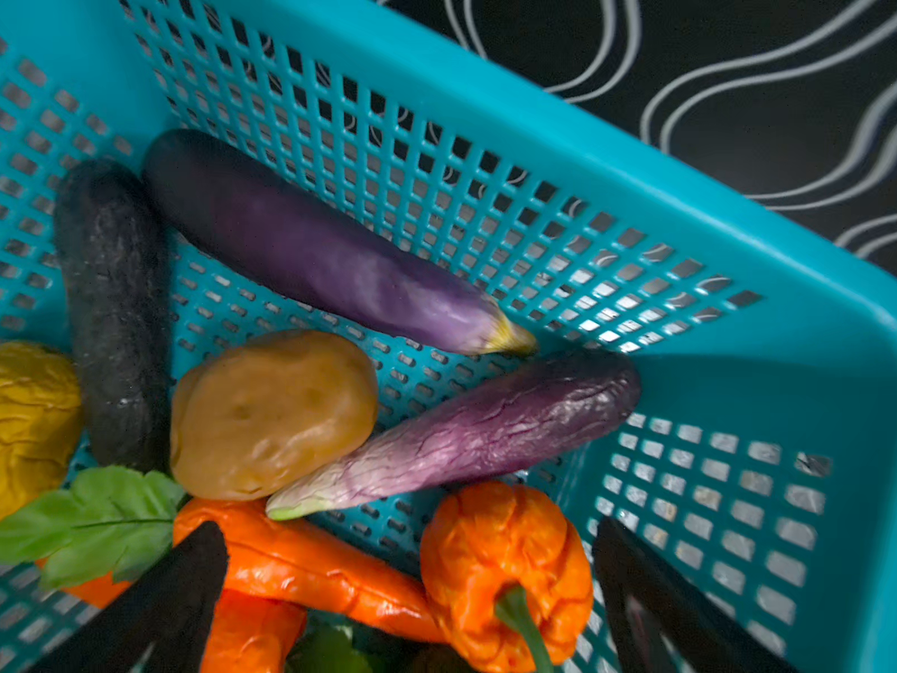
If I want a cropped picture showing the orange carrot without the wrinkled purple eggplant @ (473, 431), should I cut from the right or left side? right
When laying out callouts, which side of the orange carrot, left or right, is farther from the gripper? left
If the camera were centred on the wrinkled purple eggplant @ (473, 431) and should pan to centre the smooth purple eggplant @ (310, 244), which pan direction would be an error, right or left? right
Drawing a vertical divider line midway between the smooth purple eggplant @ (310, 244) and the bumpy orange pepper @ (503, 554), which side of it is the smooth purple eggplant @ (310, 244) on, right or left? left
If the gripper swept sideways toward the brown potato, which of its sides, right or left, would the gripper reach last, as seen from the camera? left
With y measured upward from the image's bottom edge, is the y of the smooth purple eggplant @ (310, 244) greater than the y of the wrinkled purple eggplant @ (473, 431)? yes
